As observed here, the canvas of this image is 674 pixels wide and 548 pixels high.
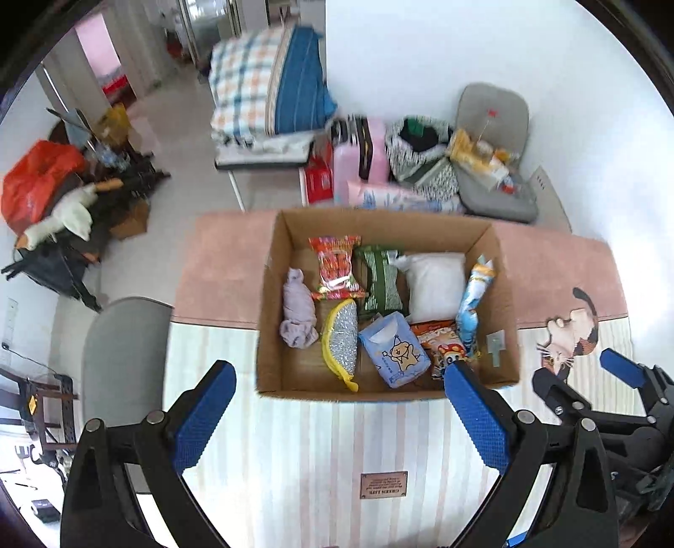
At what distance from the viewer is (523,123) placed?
2.378 feet

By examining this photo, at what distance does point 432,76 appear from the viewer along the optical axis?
0.692m

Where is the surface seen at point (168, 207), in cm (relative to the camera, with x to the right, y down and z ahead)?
(-103.7, -47.3, 128.2)

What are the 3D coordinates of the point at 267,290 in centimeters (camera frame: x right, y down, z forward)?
(-8.2, 0.6, 29.2)

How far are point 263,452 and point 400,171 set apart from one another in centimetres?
91.6

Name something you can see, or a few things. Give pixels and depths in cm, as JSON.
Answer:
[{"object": "yellow-rimmed silver pouch", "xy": [341, 342], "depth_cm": 31.9}, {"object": "green packet", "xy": [381, 278], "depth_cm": 34.6}, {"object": "patterned bag", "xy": [421, 148], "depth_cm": 89.0}, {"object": "open cardboard box", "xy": [270, 321], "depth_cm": 30.2}, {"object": "red snack packet", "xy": [337, 266], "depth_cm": 35.5}, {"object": "pink suitcase", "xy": [358, 160], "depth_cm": 83.8}]

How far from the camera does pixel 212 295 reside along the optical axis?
0.385m

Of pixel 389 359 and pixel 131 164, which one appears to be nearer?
pixel 389 359

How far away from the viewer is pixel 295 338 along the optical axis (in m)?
0.315

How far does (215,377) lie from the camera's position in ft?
0.296

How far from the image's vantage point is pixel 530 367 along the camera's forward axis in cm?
33.9

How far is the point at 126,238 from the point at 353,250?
1.600 metres

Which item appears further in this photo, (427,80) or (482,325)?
(427,80)

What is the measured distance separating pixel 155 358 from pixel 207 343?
111 mm

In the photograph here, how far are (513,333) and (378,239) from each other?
0.234m

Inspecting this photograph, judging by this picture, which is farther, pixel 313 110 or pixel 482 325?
pixel 313 110

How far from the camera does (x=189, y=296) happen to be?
383 mm

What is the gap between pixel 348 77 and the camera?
74.4 cm
